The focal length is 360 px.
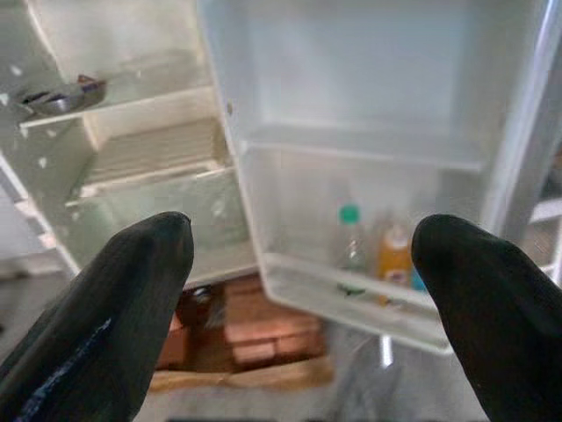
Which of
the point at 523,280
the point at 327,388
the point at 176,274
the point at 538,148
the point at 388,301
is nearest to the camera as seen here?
the point at 523,280

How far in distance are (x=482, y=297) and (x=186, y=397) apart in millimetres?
946

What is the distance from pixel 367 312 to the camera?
59.0 centimetres

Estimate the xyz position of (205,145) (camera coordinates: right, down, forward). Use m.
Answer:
(-0.185, -0.154, 0.843)

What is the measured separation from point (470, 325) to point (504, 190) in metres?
0.359

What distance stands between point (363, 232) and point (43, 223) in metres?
0.578

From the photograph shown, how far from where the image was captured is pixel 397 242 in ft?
1.759

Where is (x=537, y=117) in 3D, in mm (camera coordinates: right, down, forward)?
(232, -86, 328)

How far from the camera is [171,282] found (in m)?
0.087

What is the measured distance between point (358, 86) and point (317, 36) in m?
0.078

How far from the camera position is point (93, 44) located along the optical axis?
0.816 m

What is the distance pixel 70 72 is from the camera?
83.7cm

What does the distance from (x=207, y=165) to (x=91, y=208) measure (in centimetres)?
27.5

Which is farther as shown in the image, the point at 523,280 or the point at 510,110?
the point at 510,110

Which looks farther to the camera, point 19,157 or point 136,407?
point 19,157

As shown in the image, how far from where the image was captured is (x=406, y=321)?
21.97 inches

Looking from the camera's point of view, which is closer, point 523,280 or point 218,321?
point 523,280

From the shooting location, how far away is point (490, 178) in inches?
14.77

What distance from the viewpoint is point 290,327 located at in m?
0.812

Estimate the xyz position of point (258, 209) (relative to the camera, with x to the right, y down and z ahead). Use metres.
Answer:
(-0.041, -0.003, 0.591)

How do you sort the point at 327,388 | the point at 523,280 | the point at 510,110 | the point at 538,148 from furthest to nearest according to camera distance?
the point at 327,388 → the point at 538,148 → the point at 510,110 → the point at 523,280

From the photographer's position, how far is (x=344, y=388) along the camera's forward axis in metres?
0.842
